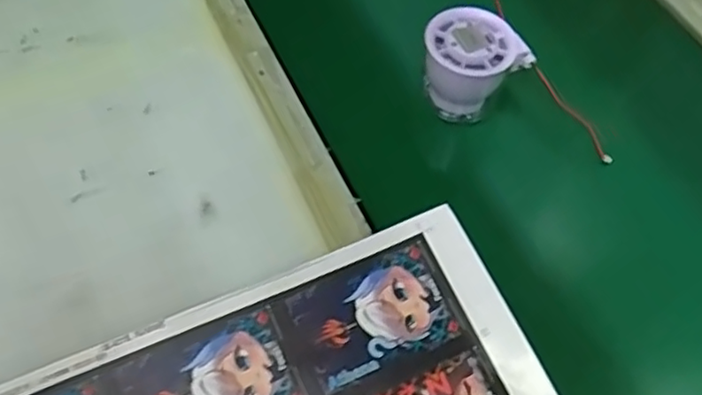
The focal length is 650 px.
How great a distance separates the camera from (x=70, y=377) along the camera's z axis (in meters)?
0.333

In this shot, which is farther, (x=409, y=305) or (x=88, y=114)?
(x=88, y=114)

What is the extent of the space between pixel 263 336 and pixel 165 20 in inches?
10.56

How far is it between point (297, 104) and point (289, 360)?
185 mm

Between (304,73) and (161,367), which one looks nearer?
(161,367)

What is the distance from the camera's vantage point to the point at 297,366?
0.341m

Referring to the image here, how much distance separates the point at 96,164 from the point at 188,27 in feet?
0.465

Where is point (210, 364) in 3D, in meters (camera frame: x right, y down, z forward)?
(-0.073, 0.086, 0.339)

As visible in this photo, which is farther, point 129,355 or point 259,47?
point 259,47

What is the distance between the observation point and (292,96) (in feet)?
1.496

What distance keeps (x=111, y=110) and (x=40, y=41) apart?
92 millimetres

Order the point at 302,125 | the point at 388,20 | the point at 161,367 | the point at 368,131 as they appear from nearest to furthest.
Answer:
the point at 161,367
the point at 302,125
the point at 388,20
the point at 368,131

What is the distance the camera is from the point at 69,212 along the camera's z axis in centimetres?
39.9

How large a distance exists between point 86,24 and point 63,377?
0.265m

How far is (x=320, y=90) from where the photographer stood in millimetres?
1490

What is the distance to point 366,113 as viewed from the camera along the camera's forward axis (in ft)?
5.166

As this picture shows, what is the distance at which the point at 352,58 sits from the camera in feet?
4.818

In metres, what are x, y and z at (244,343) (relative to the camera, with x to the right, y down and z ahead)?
(-0.056, 0.077, 0.345)

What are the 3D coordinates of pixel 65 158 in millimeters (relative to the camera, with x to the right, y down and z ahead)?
(-172, -24, 400)

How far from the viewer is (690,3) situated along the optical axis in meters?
0.521

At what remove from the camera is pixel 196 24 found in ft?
1.628

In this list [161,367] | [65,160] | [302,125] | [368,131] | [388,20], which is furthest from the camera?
[368,131]
